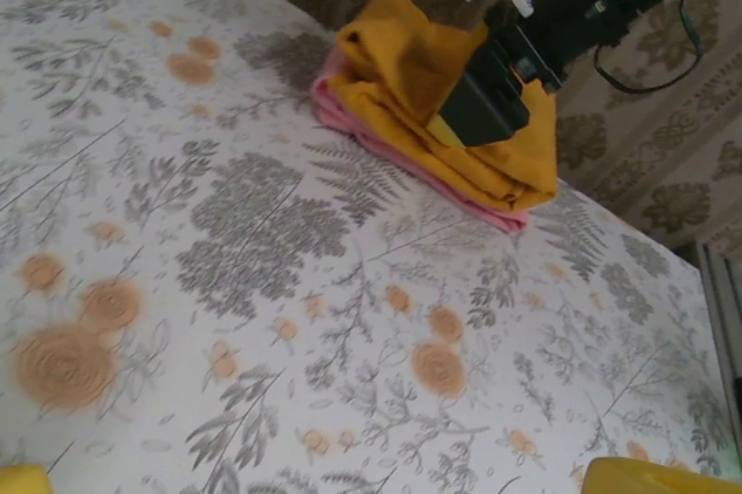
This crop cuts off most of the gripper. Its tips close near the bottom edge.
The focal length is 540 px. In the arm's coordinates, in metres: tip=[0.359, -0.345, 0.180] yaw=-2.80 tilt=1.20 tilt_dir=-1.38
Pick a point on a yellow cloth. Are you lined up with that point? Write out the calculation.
Yellow cloth: at (408, 59)
Going straight down, the gripper lands: below the image
Offset right in the image ~ 0.120 m
Offset up in the image ~ 0.405 m
Image right, in the arm's axes = (cos(yaw), sin(yaw)) = (cos(-2.80), sin(-2.80)) = (-0.942, -0.335)
Image up, in the arm's axes = (-sin(yaw), cos(yaw)) = (0.335, -0.942)
Move = offset right * image right + offset up * image up = 0.120 * (-0.942, -0.335) + 0.405 * (0.335, -0.942) = (0.023, -0.422) m
New position = tip + move = (0.359, -0.345) + (0.023, -0.422) = (0.382, -0.767) m
Distance to move = sqrt(0.023**2 + (-0.422)**2) = 0.423 m
Lined up (within 0.02 m)? 0.423 >= 0.02, so no
